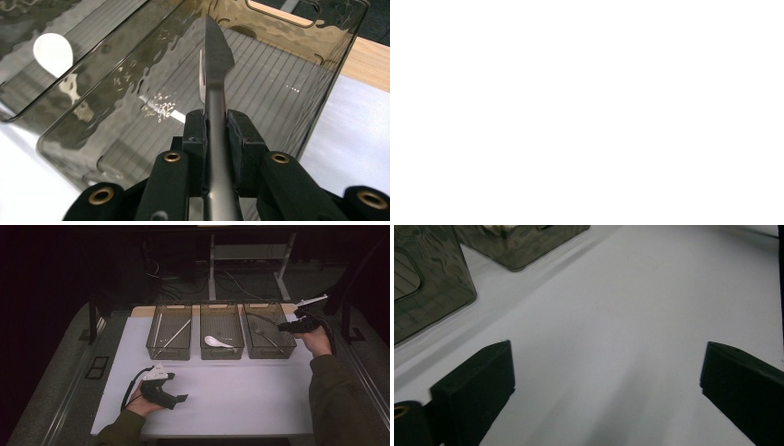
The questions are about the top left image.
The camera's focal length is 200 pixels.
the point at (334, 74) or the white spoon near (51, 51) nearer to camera the point at (334, 74)
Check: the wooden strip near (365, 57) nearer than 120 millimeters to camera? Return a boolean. false
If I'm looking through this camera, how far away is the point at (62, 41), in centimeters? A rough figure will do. about 26 centimeters
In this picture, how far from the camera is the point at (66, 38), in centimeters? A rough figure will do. about 29 centimeters
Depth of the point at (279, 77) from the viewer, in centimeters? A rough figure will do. about 24 centimeters
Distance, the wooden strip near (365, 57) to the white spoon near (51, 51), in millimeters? about 385 millimeters
